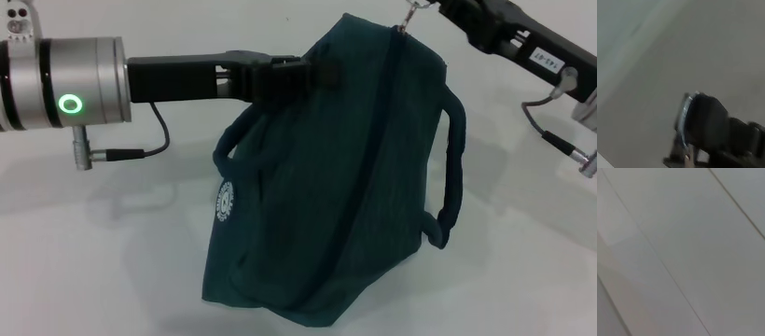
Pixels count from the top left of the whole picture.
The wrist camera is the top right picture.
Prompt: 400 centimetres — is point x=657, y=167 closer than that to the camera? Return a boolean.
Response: True

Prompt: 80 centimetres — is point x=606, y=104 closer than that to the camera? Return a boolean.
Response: False

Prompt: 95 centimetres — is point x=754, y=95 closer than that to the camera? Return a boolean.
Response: False

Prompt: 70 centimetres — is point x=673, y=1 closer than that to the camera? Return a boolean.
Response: False

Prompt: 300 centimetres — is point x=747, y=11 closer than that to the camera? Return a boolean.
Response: True

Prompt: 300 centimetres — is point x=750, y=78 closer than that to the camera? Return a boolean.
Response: True

